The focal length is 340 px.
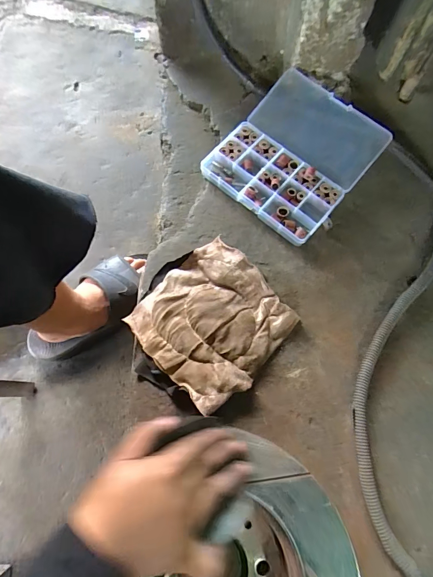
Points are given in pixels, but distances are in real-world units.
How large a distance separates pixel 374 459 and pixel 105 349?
45.1cm

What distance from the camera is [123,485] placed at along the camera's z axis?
248 millimetres

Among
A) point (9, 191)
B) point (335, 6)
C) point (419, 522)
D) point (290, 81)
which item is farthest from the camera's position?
point (290, 81)

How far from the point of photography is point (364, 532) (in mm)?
343

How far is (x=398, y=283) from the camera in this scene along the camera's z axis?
41.8 cm

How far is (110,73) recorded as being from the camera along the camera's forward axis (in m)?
0.804

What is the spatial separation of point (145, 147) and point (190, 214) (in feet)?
1.260

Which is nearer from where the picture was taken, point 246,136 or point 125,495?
point 125,495

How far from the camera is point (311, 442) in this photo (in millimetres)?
366

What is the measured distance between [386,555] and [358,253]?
12.83 inches

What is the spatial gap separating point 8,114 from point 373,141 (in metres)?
0.804

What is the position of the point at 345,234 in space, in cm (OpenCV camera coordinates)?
(16.8, -7.0, 43.9)

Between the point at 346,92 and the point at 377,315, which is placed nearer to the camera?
the point at 377,315

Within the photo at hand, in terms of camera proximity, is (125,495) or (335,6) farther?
(335,6)

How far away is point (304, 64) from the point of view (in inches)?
18.36

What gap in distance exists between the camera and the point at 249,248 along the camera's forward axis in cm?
43.1

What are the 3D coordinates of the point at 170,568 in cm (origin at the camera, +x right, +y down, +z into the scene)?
(-3.4, 20.7, 24.9)

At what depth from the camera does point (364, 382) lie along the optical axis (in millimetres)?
382

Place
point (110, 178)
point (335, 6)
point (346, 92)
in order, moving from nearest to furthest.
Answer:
point (335, 6) < point (346, 92) < point (110, 178)

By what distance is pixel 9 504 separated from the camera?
54.8 centimetres

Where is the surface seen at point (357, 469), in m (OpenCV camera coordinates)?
(0.150, 0.193, 0.359)

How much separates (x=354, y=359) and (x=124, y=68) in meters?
0.829

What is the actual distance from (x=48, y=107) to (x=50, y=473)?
0.764 meters
